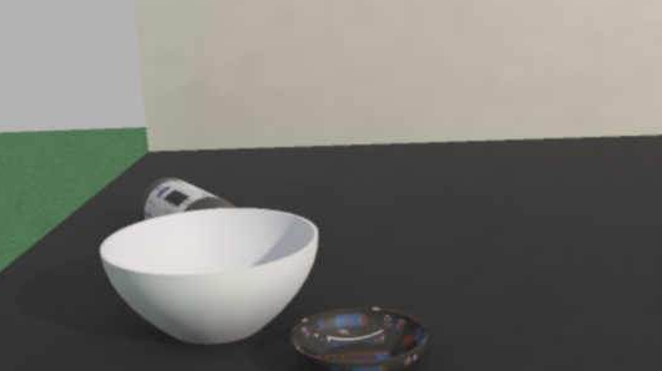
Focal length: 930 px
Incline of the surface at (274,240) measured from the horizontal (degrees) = 66
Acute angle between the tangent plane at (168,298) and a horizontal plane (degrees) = 70
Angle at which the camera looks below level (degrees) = 14
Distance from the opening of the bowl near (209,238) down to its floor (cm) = 6.5
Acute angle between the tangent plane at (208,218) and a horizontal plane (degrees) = 82
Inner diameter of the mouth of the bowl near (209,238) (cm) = 15.2
